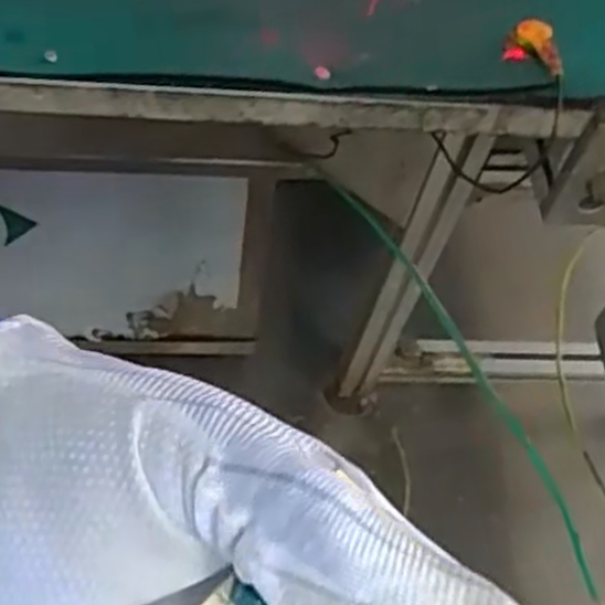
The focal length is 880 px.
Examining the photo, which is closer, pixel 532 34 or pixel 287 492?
pixel 287 492

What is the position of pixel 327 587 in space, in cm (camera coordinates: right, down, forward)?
(0.4, 4.7, 14.8)

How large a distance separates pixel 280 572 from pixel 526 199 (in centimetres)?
122.9

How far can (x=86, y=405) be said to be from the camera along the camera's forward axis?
17.6cm

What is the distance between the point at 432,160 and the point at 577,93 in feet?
0.926

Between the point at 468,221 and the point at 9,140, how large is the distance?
2.715 feet

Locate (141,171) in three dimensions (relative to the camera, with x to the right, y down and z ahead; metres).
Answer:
(-0.142, -0.116, 0.765)

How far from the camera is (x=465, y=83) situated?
41.3cm

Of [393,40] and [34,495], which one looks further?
[393,40]

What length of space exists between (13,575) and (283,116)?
285 millimetres

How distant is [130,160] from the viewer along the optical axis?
750mm

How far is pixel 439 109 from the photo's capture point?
420 millimetres

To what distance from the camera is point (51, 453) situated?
0.575 feet

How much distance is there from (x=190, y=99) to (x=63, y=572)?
10.79 inches

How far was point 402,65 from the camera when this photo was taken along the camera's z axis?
41.7 centimetres

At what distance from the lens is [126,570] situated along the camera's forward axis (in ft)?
0.561

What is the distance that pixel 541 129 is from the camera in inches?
17.14

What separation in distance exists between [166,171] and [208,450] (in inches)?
24.87

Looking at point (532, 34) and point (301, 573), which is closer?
point (301, 573)

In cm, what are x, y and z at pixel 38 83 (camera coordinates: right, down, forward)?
(-12.1, -10.0, 39.0)

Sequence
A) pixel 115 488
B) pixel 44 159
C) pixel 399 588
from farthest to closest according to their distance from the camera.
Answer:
pixel 44 159 > pixel 115 488 > pixel 399 588

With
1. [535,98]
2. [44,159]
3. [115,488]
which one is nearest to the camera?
[115,488]

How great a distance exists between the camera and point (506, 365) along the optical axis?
1.094 m
